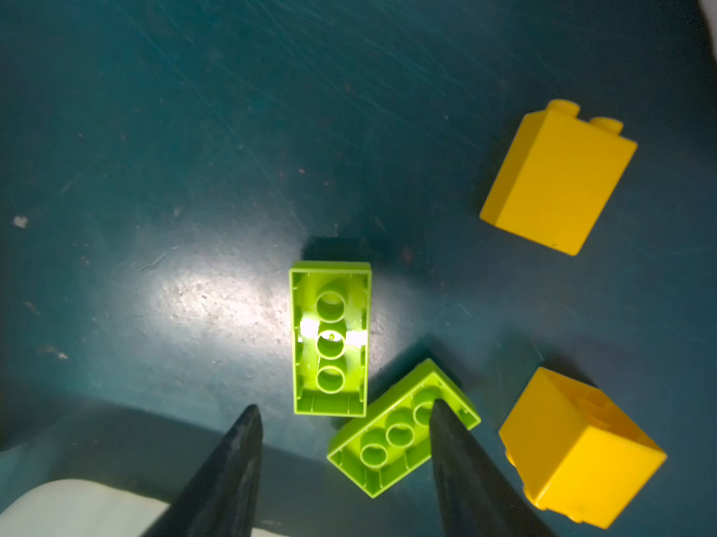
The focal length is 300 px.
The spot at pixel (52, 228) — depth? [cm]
About 11.9 centimeters from the camera.
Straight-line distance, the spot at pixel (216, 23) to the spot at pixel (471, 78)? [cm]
Around 9.3 centimeters.
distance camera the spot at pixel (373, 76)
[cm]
It's roughly 10.6 centimeters from the lens.
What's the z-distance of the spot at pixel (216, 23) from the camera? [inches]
Depth: 3.9 inches.
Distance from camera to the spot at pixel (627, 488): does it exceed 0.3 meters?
no
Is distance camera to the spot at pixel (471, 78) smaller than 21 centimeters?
yes
